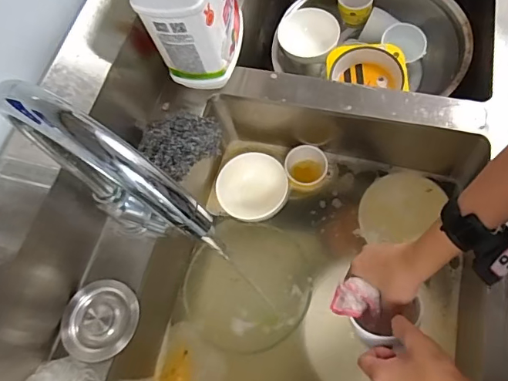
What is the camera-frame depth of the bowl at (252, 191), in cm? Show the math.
Opposite edges: (214, 187), (289, 187)
Physical span across the line of sight ≈ 12.4 cm
Span in the image = 289 - 214 = 75 px
Focal length ≈ 460 px
Depth = focal length * physical span / span in the image = 460 * 12.4 / 75 = 76.1 cm
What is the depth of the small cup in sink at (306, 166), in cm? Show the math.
Opposite edges: (284, 165), (328, 165)
Physical span across the line of sight ≈ 7.4 cm
Span in the image = 328 - 284 = 44 px
Depth = focal length * physical span / span in the image = 460 * 7.4 / 44 = 77.4 cm
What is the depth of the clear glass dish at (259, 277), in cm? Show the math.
Opposite edges: (182, 287), (313, 287)
Physical span across the line of sight ≈ 19.7 cm
Span in the image = 313 - 182 = 131 px
Depth = focal length * physical span / span in the image = 460 * 19.7 / 131 = 69.2 cm
